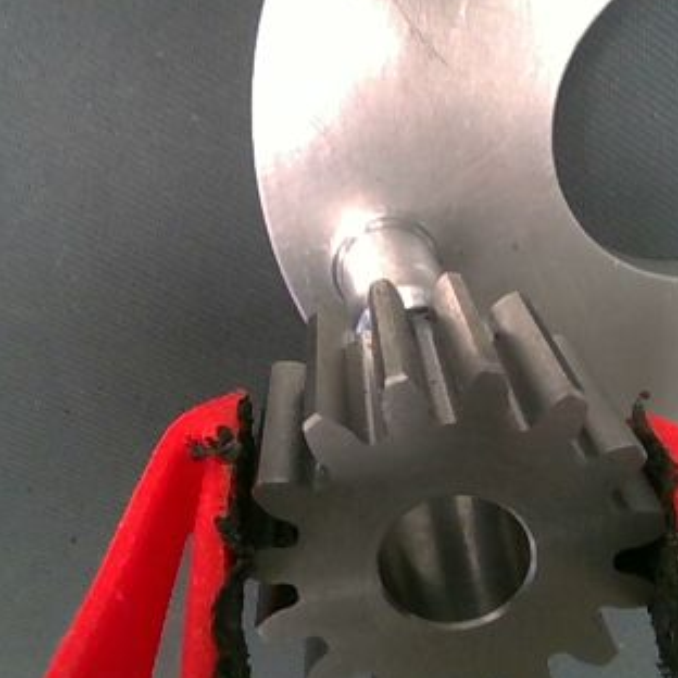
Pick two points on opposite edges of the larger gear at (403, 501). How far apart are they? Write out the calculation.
Physical span ≈ 3.8 cm
Edges: (264, 508), (650, 489)
Span in the image = √((650 − 264)² + (508 − 489)²) = 386 px
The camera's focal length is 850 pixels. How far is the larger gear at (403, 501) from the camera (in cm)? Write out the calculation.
Distance from the camera = focal length × physical span / span in the image = 850 × 3.8 / 386 = 8.4 cm
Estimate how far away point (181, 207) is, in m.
0.134
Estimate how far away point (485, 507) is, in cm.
8.9
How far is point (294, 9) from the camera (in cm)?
12.2
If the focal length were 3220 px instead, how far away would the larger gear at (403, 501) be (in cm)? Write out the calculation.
Distance from the camera = focal length × physical span / span in the image = 3220 × 3.8 / 386 = 31.7 cm
